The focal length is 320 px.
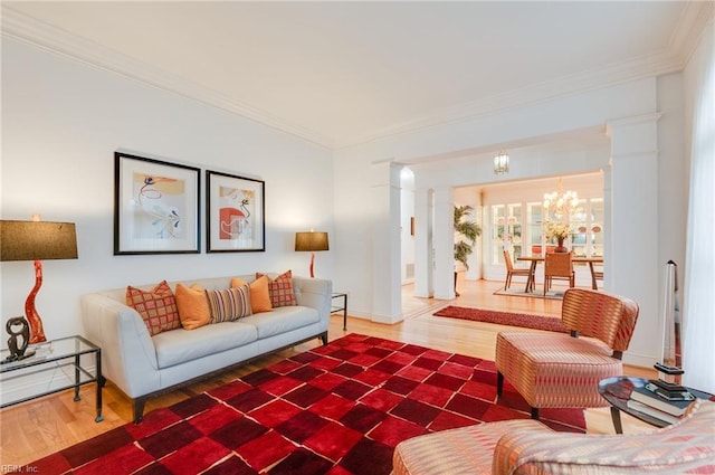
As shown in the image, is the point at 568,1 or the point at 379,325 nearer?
the point at 568,1

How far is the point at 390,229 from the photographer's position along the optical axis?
4762mm

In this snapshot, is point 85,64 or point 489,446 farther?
point 85,64

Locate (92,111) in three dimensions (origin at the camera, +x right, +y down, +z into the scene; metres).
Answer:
(-2.31, -1.10, 2.78)

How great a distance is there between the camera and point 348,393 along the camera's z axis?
2512 millimetres

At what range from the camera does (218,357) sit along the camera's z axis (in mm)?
2609

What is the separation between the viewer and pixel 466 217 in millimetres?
9664

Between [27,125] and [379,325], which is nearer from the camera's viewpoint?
[27,125]

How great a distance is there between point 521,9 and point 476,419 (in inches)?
116

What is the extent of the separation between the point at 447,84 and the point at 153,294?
351 cm

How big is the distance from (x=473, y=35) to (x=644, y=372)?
3.43m

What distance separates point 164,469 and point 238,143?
131 inches

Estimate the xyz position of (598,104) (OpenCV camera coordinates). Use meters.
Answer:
(2.48, -1.37, 3.28)

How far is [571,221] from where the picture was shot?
339 inches

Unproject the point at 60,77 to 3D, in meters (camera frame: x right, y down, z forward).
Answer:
(-2.44, -1.31, 2.62)

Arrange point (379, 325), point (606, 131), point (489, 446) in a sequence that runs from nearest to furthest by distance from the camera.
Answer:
point (489, 446)
point (606, 131)
point (379, 325)

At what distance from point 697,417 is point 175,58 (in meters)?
3.87

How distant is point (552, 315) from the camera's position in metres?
5.12

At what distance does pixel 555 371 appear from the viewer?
79.1 inches

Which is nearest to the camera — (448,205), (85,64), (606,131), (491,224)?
(85,64)

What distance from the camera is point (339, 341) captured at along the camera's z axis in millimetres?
3824

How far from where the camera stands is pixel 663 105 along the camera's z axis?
2992 millimetres

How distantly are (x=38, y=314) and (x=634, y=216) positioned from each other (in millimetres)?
5235
